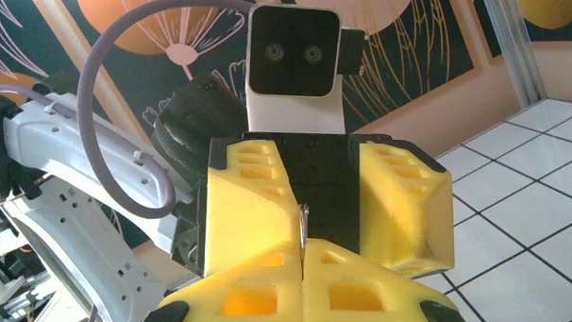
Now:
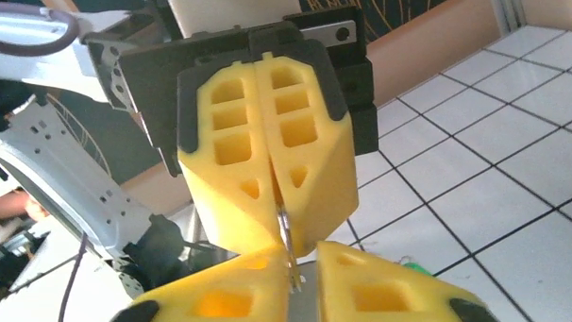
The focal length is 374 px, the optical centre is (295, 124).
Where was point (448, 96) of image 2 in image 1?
[472, 169]
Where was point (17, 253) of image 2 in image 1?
[16, 317]
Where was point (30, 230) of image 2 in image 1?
[33, 292]
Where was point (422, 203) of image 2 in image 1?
[451, 288]
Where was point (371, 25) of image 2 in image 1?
[391, 95]
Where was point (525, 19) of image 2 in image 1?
[545, 93]
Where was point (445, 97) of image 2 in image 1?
[468, 170]
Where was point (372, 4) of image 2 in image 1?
[392, 75]
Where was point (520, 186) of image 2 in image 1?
[559, 274]
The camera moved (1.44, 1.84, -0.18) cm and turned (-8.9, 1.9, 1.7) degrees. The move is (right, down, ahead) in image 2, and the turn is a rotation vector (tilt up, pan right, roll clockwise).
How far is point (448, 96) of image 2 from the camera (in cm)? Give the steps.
Same point in image 1: (472, 169)
Lens distortion: small
With the camera's turn undone = (472, 169) rotated by (8.9, -1.9, -1.7) degrees = (457, 105)
Parallax in x = 457 − 448 = 9 px, too small to triangulate
Depth by eye ≈ 66.8 cm
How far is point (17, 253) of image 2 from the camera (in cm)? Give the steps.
Same point in image 1: (16, 317)
Lens distortion: small
With the camera's turn undone = (16, 317) rotated by (8.9, -1.9, -1.7) degrees = (21, 260)
Parallax in y = 260 − 253 = 7 px, too small to triangulate
Depth by eye ≈ 114.8 cm
